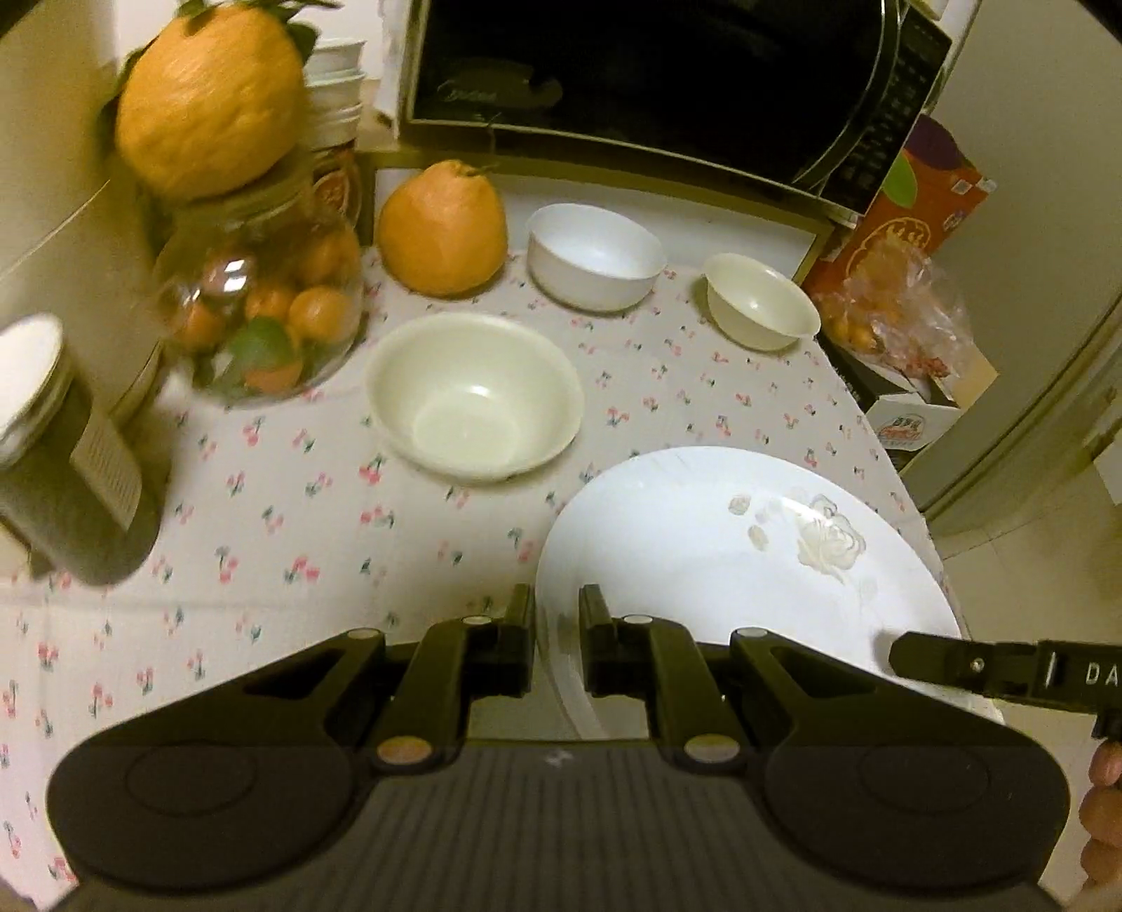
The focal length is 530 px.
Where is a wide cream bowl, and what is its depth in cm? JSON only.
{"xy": [477, 397], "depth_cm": 30.3}
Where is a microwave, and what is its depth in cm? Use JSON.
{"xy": [667, 85], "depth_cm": 28.8}
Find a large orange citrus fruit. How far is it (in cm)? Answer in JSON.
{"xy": [444, 229], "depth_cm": 30.2}
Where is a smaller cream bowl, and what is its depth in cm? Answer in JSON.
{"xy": [761, 300], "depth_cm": 43.7}
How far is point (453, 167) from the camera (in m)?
0.298
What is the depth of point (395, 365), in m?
0.263
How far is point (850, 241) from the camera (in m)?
0.584
